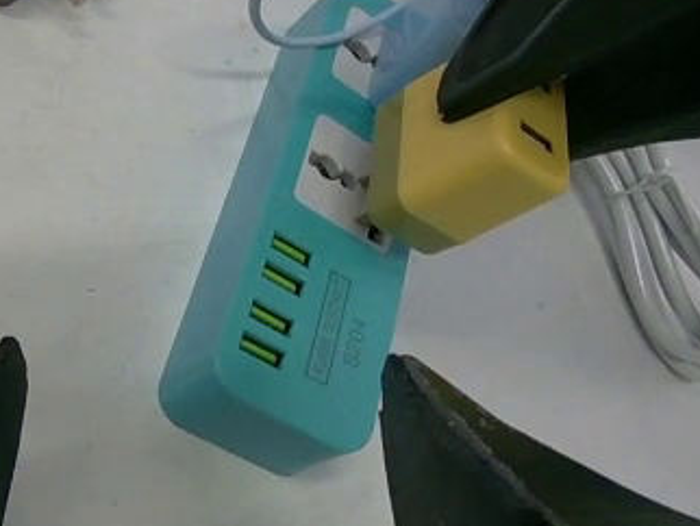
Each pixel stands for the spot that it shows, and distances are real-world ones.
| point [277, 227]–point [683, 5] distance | 109 millimeters. |
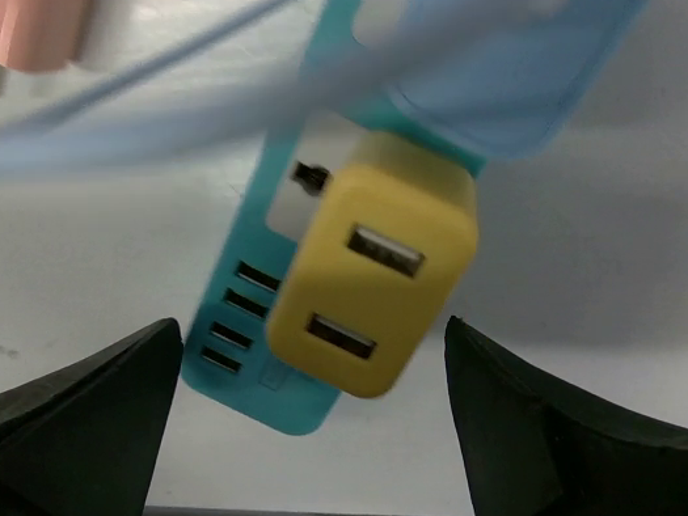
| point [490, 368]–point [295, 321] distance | 42 millimeters. |
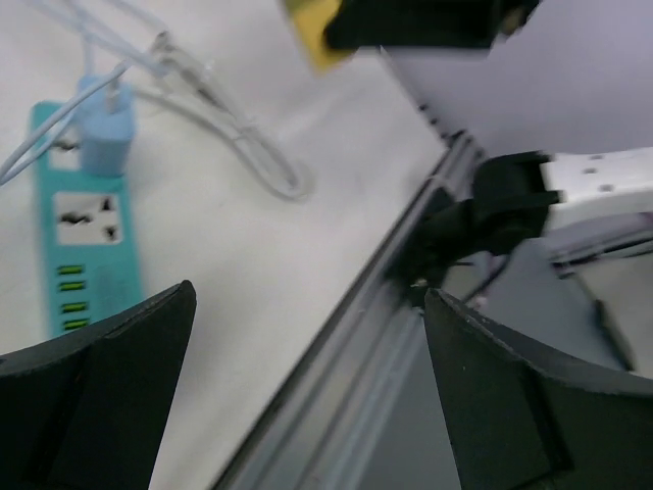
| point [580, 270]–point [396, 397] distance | 505 millimeters. |
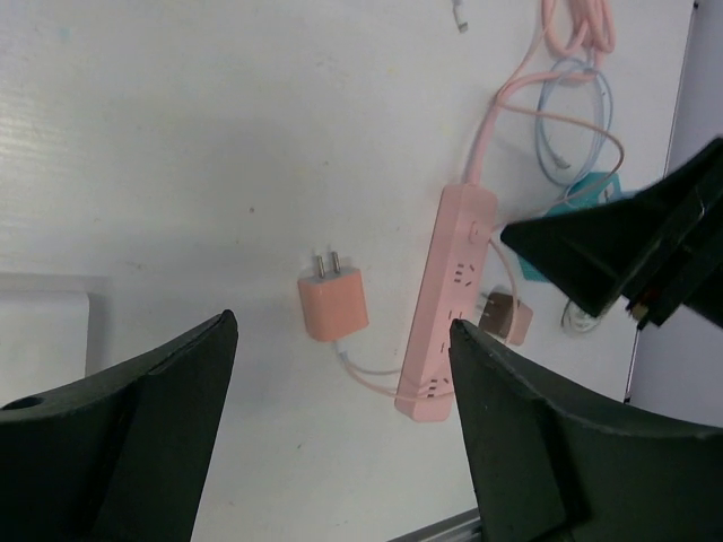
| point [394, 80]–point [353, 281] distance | 158 millimeters. |
